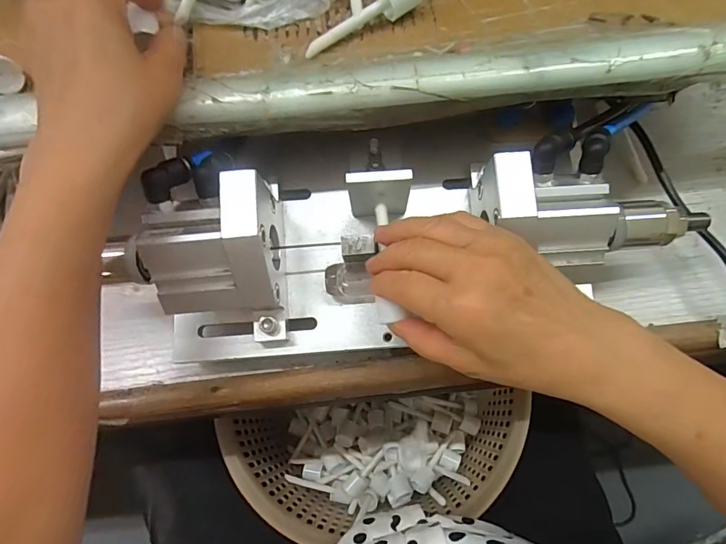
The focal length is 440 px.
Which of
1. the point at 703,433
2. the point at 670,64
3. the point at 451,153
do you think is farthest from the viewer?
the point at 451,153

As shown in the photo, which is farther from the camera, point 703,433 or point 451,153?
point 451,153

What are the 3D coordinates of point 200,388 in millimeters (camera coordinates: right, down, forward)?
(-108, 78, 301)

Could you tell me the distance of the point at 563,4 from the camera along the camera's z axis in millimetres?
257

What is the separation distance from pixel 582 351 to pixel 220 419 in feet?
1.211

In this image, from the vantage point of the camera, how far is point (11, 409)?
177 mm

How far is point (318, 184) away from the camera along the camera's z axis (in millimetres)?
308

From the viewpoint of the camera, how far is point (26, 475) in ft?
0.587

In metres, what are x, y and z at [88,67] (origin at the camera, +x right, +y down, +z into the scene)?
(-0.120, -0.090, 0.201)

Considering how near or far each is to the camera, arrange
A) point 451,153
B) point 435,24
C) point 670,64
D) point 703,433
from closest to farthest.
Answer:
1. point 703,433
2. point 670,64
3. point 435,24
4. point 451,153

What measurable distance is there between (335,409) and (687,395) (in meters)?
0.401

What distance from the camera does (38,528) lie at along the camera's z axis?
18.3cm

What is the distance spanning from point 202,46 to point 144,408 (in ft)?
0.775

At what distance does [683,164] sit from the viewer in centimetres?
34.3

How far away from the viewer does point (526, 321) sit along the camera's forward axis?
0.627 ft

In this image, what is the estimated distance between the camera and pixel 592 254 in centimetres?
25.0

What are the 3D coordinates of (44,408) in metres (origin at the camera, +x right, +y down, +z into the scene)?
(-0.129, 0.056, 0.186)

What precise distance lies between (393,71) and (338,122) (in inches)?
1.66

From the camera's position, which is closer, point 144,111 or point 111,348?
point 144,111

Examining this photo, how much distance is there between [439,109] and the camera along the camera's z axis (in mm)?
250

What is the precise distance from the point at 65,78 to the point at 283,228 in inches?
5.51

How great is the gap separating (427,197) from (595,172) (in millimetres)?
106

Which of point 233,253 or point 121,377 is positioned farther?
point 121,377
